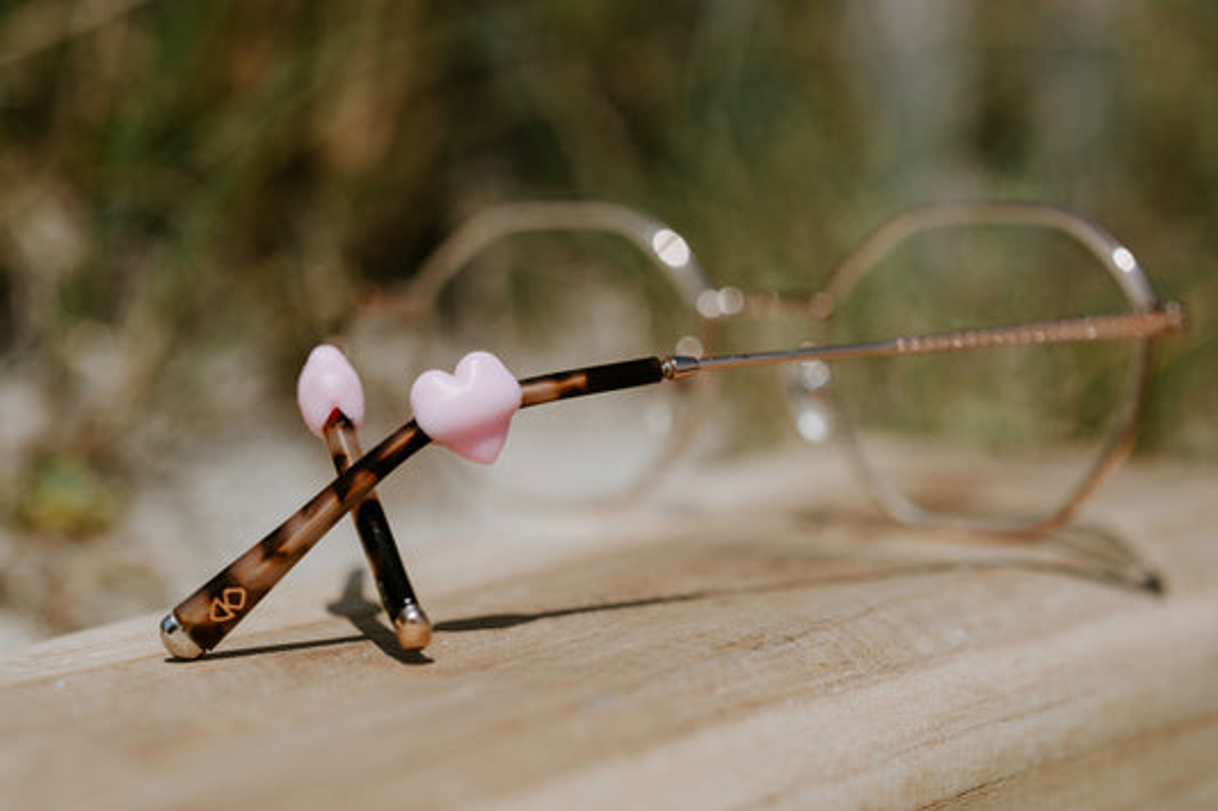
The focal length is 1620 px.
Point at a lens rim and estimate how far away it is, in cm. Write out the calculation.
Position in the image: (1125, 407)
Edges: (997, 204), (1008, 533)
Apparent size = √((1008 - 997)² + (533 - 204)²) = 329 px
True size ≈ 4.6 cm
Distance = focal length · true size / apparent size = 1620 · 4.6 / 329 = 22.7 cm
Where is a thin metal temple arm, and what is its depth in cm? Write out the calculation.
Position in the image: (958, 341)
Edges: (670, 368), (1187, 323)
Apparent size = √((1187 - 670)² + (368 - 323)²) = 519 px
True size ≈ 6.4 cm
Distance = focal length · true size / apparent size = 1620 · 6.4 / 519 = 20.0 cm
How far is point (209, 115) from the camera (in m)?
0.262
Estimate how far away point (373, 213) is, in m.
0.307
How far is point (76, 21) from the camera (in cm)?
25.2
